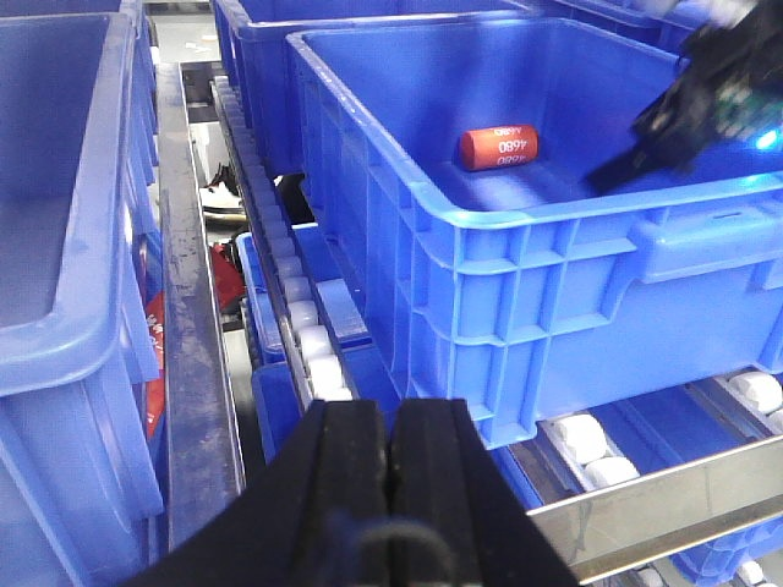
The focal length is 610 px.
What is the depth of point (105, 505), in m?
0.234
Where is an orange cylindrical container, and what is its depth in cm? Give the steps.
Location: (502, 146)
Edge pixels: (460, 151), (537, 142)
Size in the image = sqrt((537 - 460)^2 + (151 - 142)^2) = 78 px
Actual size ≈ 8.7 cm
Depth = focal length * actual size / size in the image = 610 * 8.7 / 78 = 68.0 cm
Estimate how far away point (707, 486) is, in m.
0.355
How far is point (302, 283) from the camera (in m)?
0.516
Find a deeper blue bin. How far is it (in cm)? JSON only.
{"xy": [253, 27], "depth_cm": 60.0}
